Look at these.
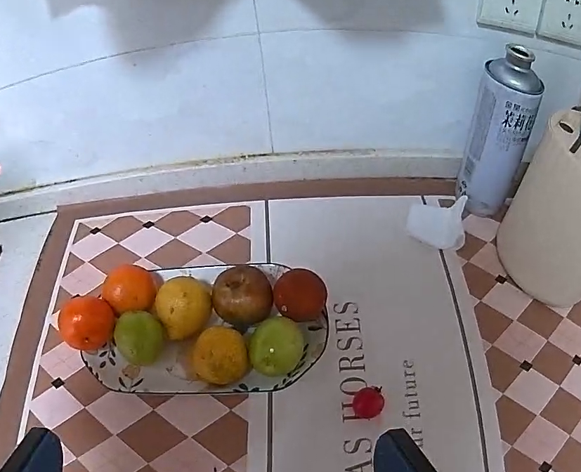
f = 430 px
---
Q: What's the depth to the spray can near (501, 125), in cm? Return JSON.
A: {"value_cm": 48.1}
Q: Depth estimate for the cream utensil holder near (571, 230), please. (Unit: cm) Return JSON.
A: {"value_cm": 41.2}
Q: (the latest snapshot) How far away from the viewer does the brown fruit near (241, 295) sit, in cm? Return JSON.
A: {"value_cm": 43.4}
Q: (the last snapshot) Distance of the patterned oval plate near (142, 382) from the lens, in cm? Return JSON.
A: {"value_cm": 42.0}
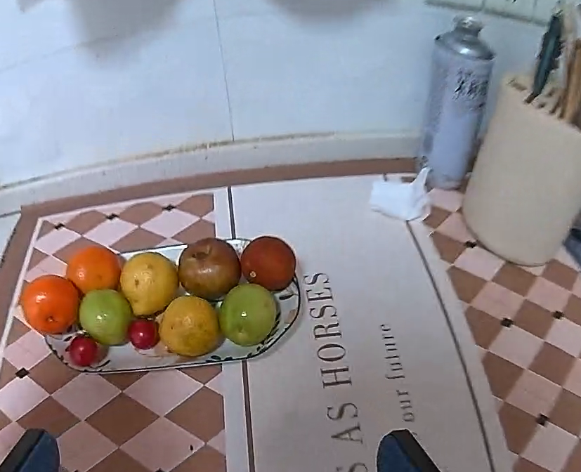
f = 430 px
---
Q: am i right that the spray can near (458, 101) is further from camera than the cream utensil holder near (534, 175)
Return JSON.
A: {"value": true}
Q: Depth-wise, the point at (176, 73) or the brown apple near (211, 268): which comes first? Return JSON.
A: {"value": "brown apple near (211, 268)"}
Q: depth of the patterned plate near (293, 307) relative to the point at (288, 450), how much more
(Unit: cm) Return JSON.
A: {"value_cm": 8.2}
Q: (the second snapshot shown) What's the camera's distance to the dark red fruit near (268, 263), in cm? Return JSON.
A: {"value_cm": 42.1}
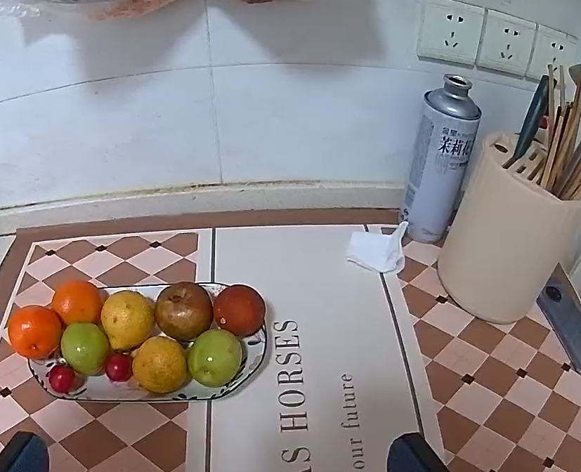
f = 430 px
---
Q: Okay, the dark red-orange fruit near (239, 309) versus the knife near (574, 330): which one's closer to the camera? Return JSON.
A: {"value": "dark red-orange fruit"}
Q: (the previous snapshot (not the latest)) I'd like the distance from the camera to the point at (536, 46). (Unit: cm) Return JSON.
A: {"value_cm": 53.8}
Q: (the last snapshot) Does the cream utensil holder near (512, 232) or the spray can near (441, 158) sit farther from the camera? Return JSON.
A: {"value": "spray can"}
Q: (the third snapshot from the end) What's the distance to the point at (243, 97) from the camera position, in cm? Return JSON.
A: {"value_cm": 53.8}
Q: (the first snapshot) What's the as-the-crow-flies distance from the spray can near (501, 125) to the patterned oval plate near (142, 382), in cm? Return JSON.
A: {"value_cm": 51.4}
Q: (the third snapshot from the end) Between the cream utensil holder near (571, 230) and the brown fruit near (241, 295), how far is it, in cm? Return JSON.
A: {"value_cm": 37.3}
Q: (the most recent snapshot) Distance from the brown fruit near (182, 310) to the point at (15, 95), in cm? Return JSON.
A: {"value_cm": 37.8}
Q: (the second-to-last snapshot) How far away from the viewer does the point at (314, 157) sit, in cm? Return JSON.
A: {"value_cm": 64.3}
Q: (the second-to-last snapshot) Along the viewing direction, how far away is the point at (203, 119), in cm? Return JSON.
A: {"value_cm": 57.8}
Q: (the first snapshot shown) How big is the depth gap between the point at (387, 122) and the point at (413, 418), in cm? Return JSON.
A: {"value_cm": 17.1}
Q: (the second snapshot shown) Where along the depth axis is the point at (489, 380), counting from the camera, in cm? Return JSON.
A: {"value_cm": 39.9}
